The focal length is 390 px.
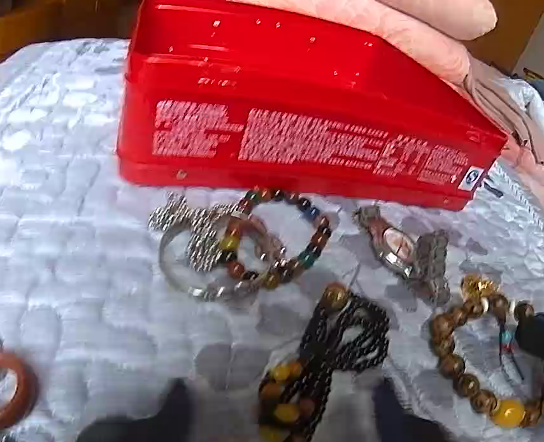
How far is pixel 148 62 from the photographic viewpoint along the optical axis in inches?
6.15

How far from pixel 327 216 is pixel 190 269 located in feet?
0.29

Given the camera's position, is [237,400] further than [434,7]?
No

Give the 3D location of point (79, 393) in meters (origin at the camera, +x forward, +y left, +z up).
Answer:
(0.109, 0.064, -0.054)

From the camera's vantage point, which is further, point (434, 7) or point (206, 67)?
point (434, 7)

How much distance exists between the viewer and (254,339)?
14.5 centimetres

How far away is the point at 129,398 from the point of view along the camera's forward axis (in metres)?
0.11

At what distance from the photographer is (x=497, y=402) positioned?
5.48 inches

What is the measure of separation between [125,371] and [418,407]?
4.49 inches

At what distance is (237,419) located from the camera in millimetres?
118

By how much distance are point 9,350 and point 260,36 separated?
1.178 feet

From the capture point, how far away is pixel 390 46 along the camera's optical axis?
14.68 inches

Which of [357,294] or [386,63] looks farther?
[386,63]

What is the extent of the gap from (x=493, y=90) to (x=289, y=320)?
3.417 ft

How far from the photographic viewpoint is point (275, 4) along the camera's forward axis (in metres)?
0.88

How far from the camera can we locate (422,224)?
243mm

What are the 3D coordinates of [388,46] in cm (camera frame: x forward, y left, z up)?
(37.5, -11.9, 18.9)

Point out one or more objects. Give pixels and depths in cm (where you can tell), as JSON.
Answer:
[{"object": "open red tin box", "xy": [291, 129], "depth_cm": 19.6}, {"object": "multicoloured bead bracelet", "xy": [241, 251]}]
